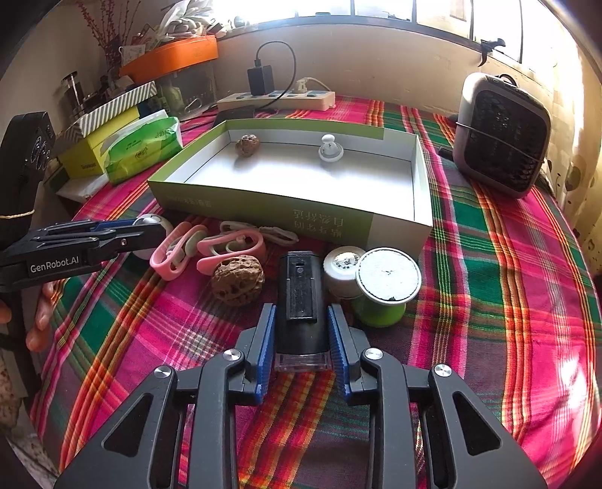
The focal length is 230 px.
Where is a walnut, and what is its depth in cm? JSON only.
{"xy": [237, 282], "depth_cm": 12.1}
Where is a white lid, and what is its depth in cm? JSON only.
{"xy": [387, 275], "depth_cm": 10.6}
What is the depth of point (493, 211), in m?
0.172
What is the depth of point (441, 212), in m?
0.177
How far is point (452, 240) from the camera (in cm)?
15.6
